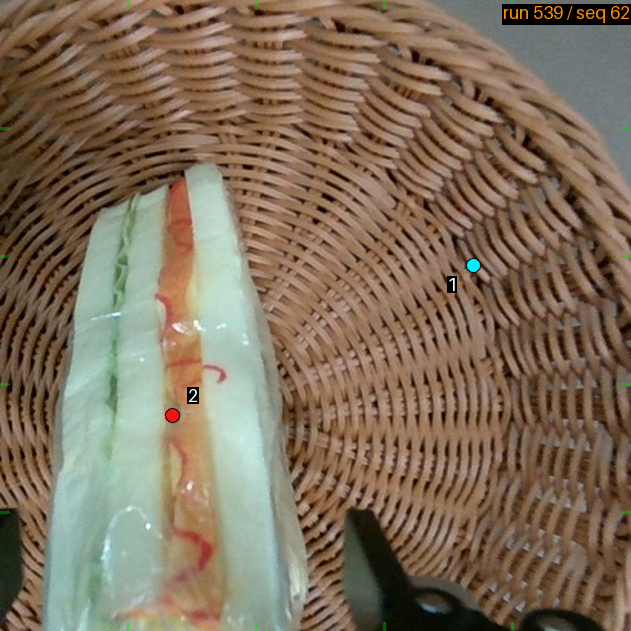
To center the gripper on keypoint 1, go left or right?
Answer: Right.
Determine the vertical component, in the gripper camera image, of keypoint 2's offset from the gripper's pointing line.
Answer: Up by 0.037 m.
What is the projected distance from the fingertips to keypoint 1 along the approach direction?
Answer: 0.062 m.
